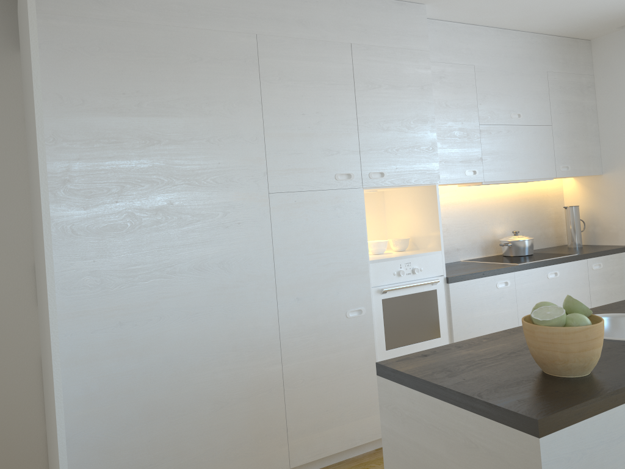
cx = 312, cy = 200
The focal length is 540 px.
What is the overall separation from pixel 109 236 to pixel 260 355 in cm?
97

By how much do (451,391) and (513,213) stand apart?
3.49 metres

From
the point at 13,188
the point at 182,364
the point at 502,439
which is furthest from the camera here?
the point at 13,188

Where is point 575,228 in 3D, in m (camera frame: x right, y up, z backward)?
(2.25, -0.24, -4.62)

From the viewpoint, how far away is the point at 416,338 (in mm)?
3308

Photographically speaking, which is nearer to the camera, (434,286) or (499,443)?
(499,443)

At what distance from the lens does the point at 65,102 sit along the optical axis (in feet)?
7.89

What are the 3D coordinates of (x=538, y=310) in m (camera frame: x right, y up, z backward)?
(0.61, -0.30, -1.47)

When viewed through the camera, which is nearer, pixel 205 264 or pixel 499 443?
pixel 499 443

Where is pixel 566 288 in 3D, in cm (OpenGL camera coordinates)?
(187, -65, -398)

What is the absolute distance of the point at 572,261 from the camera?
403 centimetres

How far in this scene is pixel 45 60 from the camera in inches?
93.6

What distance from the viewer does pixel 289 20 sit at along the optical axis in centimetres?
298

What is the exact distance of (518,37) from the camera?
4174 mm

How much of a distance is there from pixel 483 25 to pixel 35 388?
3732 millimetres

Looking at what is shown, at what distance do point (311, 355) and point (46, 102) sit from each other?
181cm

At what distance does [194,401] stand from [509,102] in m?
3.06

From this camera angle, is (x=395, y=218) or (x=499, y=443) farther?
(x=395, y=218)

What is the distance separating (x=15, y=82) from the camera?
9.36ft

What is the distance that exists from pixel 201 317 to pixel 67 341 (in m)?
0.60

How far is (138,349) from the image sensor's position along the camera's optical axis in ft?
8.20

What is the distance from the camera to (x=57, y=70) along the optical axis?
94.4 inches

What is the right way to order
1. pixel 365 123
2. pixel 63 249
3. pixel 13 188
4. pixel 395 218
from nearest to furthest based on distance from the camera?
1. pixel 63 249
2. pixel 13 188
3. pixel 365 123
4. pixel 395 218
